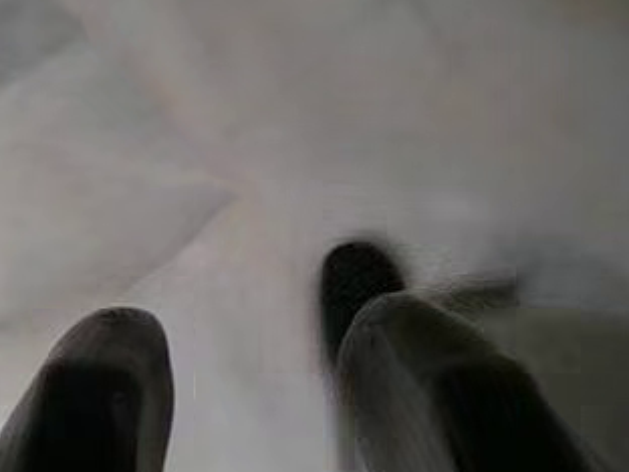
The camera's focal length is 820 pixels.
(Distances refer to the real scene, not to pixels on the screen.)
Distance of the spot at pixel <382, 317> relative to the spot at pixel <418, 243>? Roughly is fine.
approximately 56 centimetres
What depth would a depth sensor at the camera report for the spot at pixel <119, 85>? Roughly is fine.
approximately 65 centimetres
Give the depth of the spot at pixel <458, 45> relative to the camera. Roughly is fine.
approximately 67 centimetres
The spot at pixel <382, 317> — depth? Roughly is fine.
approximately 10 centimetres
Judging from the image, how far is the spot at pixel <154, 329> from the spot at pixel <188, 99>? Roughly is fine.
approximately 59 centimetres
